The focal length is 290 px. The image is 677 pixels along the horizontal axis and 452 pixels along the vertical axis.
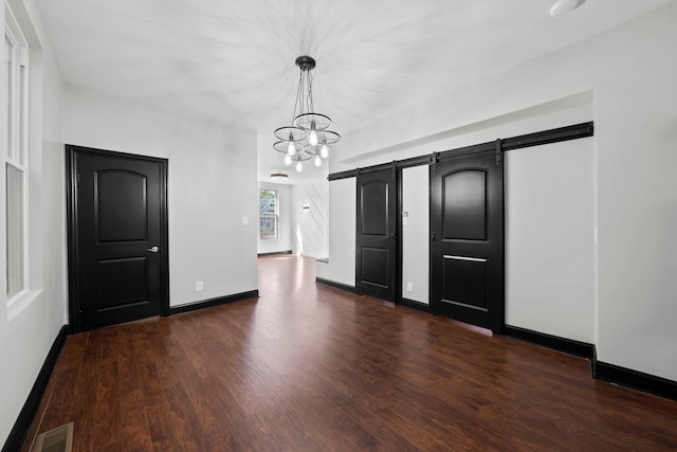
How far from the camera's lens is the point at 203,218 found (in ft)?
14.2

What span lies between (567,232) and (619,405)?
4.85 feet

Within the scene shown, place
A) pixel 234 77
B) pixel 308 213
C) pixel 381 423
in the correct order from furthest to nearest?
pixel 308 213
pixel 234 77
pixel 381 423

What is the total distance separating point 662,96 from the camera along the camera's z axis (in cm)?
219

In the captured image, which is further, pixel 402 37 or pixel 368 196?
pixel 368 196

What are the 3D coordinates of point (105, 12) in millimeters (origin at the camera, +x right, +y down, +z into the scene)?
(-1778, -1629, 2197)

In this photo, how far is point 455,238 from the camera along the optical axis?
3.72m

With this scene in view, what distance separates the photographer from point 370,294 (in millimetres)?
4871

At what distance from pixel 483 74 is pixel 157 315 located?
16.5ft

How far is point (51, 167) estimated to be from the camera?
2.75 meters

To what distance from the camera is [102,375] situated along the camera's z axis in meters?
2.42

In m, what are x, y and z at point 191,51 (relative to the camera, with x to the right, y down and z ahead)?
(-1.35, -1.61, 2.66)

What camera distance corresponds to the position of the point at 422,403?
204cm

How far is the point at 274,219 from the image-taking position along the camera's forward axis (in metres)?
11.2

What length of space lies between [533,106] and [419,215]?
1842 mm

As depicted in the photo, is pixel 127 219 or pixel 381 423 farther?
pixel 127 219

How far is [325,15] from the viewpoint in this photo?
223cm

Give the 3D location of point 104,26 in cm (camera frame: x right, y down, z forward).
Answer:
(-192, -163, 237)

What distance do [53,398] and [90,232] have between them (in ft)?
6.41

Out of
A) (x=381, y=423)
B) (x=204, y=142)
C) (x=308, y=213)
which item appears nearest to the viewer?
(x=381, y=423)

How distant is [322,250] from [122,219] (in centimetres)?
718

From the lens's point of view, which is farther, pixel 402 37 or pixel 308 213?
pixel 308 213

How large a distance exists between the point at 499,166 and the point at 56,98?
4.73 m
